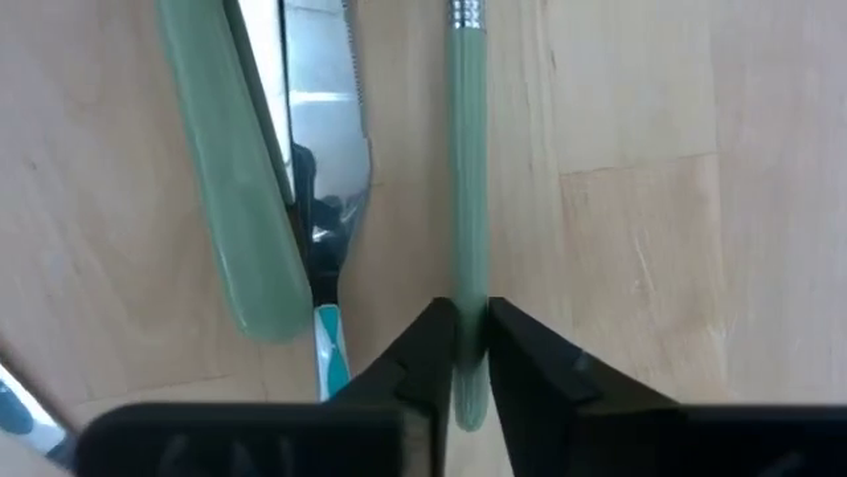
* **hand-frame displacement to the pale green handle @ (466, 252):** Left by 0.0 inches / up by 0.7 inches / back by 0.1 inches.
